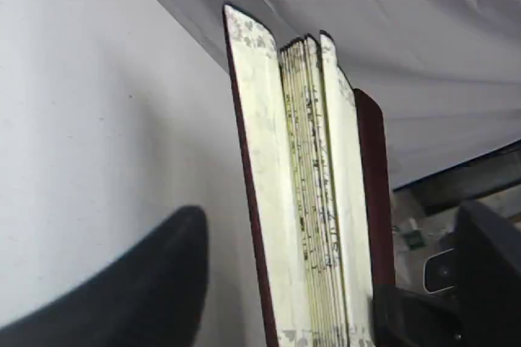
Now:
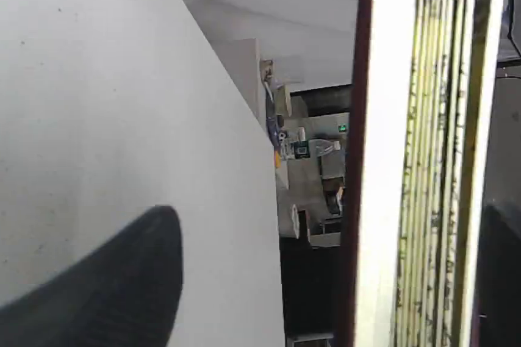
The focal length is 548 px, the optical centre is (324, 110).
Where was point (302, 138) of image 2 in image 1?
[413, 228]
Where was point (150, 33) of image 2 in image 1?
[215, 115]
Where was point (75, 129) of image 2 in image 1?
[153, 184]
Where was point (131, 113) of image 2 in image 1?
[205, 177]
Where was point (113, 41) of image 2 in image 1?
[180, 119]
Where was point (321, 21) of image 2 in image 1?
[404, 109]
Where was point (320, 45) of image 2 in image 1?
[410, 133]
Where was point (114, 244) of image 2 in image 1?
on the gripper
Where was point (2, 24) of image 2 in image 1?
[82, 100]
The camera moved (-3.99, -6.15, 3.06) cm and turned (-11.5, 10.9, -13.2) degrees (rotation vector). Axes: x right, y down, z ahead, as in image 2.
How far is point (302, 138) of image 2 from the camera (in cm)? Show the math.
In image 1: (413, 228)
Lens distortion: small
Without the rotation = (413, 228) rotated by (11.5, -10.9, 13.2) degrees = (292, 121)
Disparity in y = 121 - 138 = -17 px
Pixels from centre = 121 - 110 = 11 px
Depth = (focal length * move down - pixels from centre * move ahead) / disparity = (548 * (-6.15) - 11 * 3.06) / (-17) = (-3370.2 - 33.66) / (-17) = -3403.86 / (-17) = 200.2 cm
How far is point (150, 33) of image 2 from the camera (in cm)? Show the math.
In image 1: (215, 115)
Lens distortion: small
Without the rotation = (215, 115) rotated by (11.5, -10.9, 13.2) degrees = (113, -39)
Disparity in y = -39 - 33 = -72 px
Pixels from centre = -39 - 110 = -149 px
Depth = (focal length * move down - pixels from centre * move ahead) / disparity = (548 * (-6.15) - (-149) * 3.06) / (-72) = (-3370.2 - (-455.94)) / (-72) = -2914.26 / (-72) = 40.5 cm
